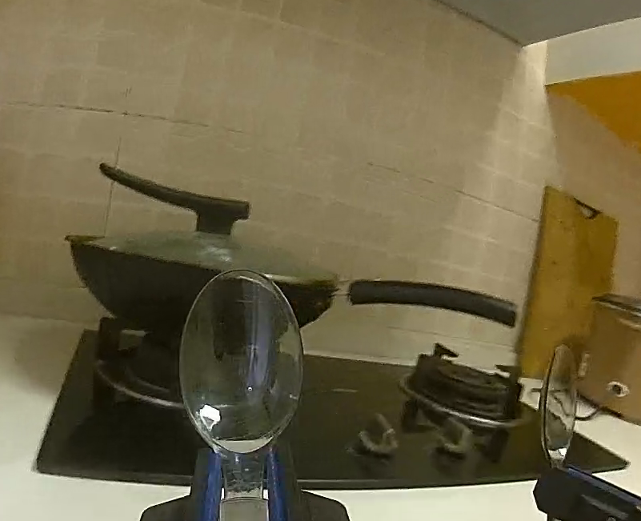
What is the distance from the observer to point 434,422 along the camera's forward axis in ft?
1.970

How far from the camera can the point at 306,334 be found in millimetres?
916

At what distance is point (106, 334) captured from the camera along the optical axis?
1.763 ft

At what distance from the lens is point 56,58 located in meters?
0.710

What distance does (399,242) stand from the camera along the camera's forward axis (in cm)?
97.8

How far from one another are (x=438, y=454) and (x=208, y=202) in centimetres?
38.2

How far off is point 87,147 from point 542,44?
3.518 ft

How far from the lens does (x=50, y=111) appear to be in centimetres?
71.7

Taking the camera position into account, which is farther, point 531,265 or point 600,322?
point 531,265

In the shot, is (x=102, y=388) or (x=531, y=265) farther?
(x=531, y=265)

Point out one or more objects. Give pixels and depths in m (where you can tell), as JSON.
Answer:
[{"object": "wooden cutting board", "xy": [571, 276], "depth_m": 1.130}, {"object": "lidded black wok", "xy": [202, 281]}, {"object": "rice cooker", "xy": [638, 357], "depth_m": 0.855}, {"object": "black gas hob", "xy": [326, 428], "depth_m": 0.513}]

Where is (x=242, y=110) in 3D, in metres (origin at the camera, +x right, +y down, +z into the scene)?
(-0.131, -0.270, 0.838)

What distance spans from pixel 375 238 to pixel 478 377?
13.74 inches

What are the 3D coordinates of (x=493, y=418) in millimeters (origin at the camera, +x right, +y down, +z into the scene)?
(253, 214, 647)

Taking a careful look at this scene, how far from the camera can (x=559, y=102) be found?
43.68 inches

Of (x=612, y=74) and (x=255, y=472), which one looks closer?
(x=255, y=472)

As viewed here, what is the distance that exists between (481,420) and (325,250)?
0.431m

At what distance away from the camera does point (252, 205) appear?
2.830ft
